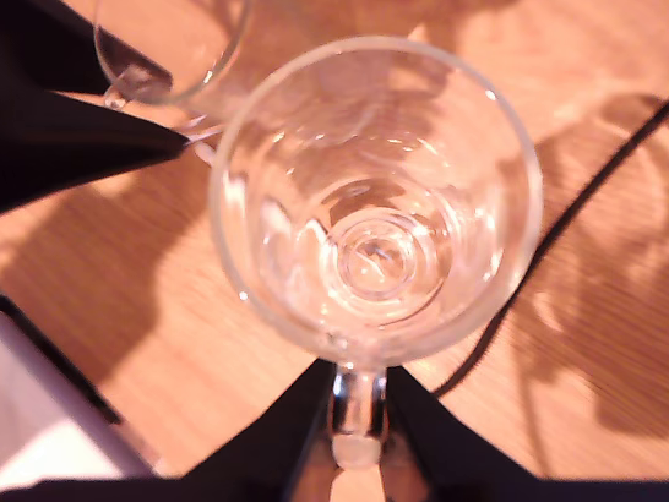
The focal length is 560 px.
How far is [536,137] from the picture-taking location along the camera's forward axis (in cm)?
23.3

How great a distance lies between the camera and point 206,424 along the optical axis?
0.300 metres

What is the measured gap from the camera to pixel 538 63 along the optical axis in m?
0.234

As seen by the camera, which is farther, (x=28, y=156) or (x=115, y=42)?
(x=115, y=42)

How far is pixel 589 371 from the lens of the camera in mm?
219

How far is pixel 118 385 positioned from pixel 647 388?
273mm

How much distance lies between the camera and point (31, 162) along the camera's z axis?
0.556 feet

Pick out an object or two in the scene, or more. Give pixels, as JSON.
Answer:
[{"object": "cup", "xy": [375, 197]}]

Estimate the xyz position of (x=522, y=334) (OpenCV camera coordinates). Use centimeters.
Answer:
(7.8, 3.5, 23.1)

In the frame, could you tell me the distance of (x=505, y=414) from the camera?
23.2 centimetres

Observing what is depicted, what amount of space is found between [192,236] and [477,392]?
171 mm

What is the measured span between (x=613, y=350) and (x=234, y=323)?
0.589 feet

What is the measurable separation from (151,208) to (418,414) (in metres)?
0.263

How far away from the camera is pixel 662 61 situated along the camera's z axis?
0.702ft

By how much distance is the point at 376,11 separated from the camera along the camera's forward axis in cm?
26.8

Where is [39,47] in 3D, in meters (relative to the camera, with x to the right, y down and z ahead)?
(-0.098, -0.068, 0.188)

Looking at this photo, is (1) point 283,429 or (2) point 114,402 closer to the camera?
(1) point 283,429
